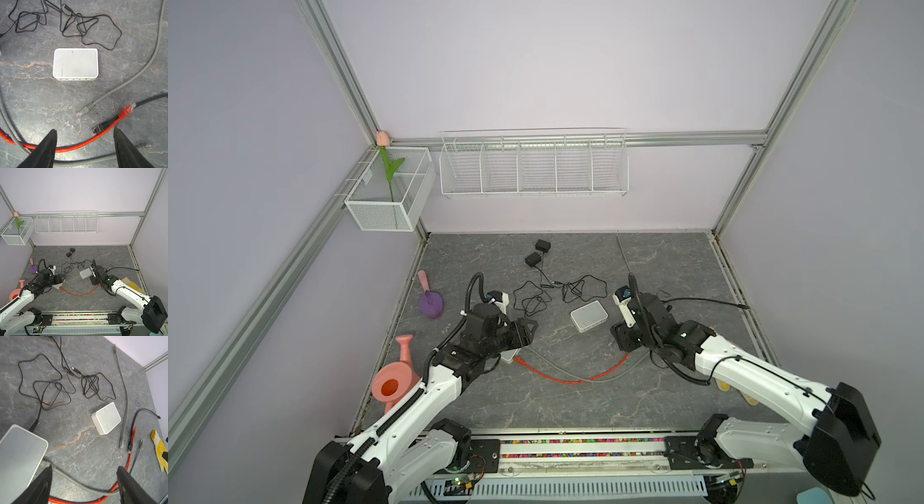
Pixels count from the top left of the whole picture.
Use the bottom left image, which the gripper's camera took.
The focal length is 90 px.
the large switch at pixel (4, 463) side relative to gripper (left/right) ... Left
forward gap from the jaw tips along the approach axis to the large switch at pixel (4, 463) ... 4.2cm
